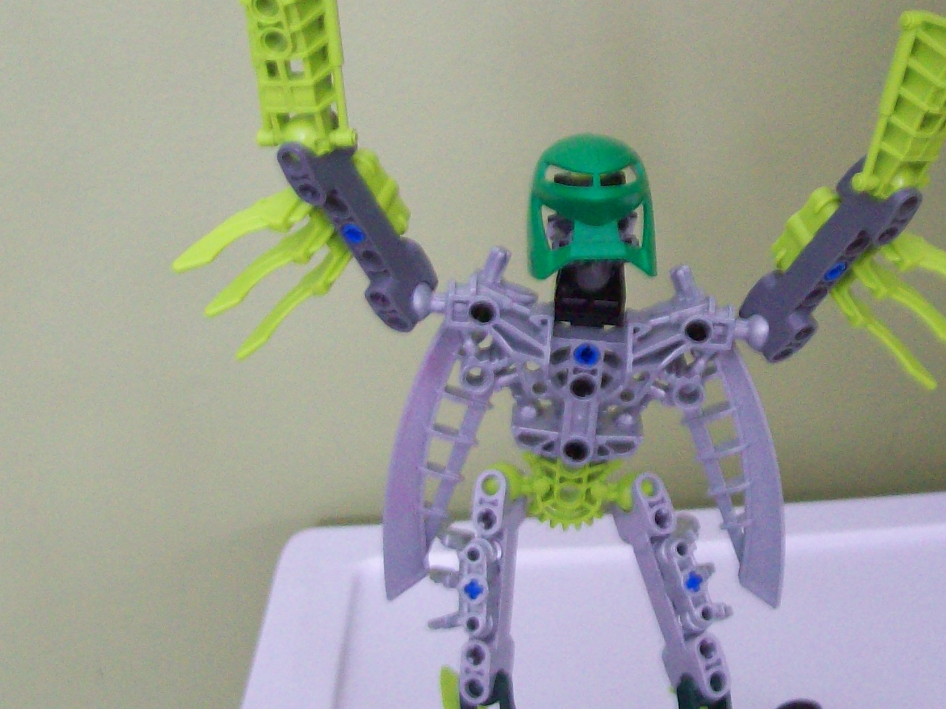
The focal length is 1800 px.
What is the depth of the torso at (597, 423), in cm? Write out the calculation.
Endpoints: (386, 486), (781, 486)
Real size ≈ 9.2 cm
Size in the image = 781 - 386 = 395 px
Depth = focal length * real size / size in the image = 1800 * 9.2 / 395 = 41.9 cm
